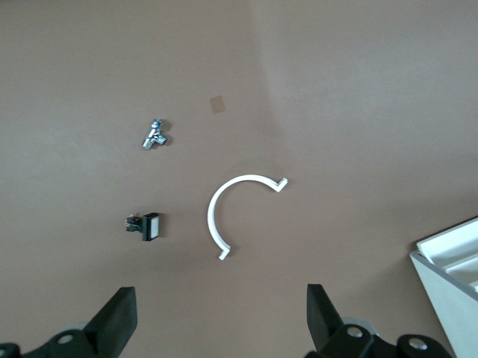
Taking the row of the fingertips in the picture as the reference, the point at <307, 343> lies below it.
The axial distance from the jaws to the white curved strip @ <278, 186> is 14.8 in.
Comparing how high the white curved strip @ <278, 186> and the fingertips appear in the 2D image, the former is higher.
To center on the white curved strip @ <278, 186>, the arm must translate right.
